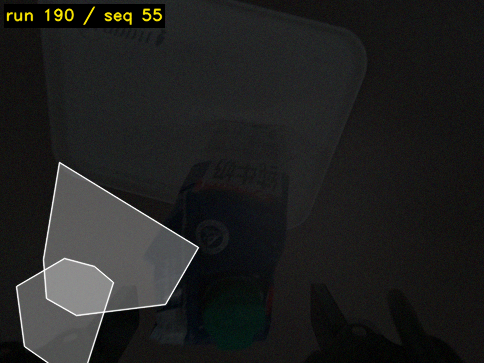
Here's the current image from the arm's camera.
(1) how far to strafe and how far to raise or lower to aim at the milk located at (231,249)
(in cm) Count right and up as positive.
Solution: [+0.4, +2.8]
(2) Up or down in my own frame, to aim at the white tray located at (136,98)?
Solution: up
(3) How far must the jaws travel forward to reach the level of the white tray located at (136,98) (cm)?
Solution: 15.3
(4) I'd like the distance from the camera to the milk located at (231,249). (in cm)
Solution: 14.6
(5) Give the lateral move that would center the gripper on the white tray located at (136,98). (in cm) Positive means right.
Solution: -9.8
